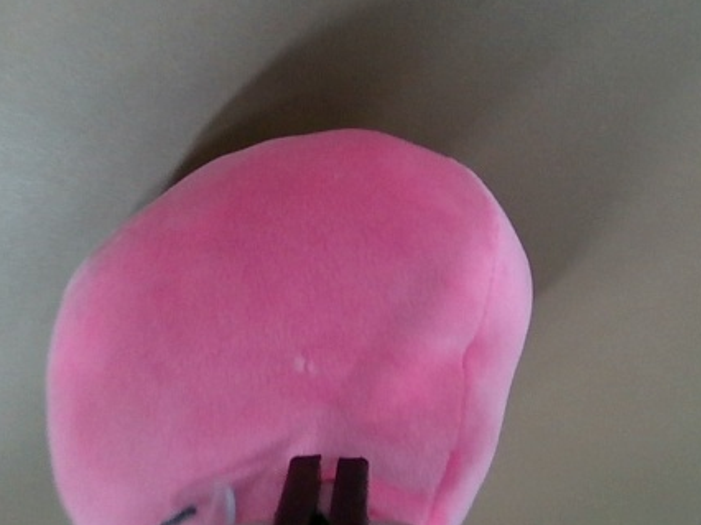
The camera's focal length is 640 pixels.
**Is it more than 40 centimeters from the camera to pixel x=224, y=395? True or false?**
false

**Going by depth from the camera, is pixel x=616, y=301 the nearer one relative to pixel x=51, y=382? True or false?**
false

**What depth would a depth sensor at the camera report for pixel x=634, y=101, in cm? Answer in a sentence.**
The scene depth at pixel x=634, y=101 is 24.0 centimeters.

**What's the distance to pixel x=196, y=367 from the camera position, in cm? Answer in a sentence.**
In this image, the depth of pixel x=196, y=367 is roughly 18.4 centimeters.

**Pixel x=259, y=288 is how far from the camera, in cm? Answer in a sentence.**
Along the camera's viewing axis, pixel x=259, y=288 is 19.0 centimeters out.

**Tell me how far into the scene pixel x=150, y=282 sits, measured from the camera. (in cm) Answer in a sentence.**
The camera is separated from pixel x=150, y=282 by 19.3 centimeters.

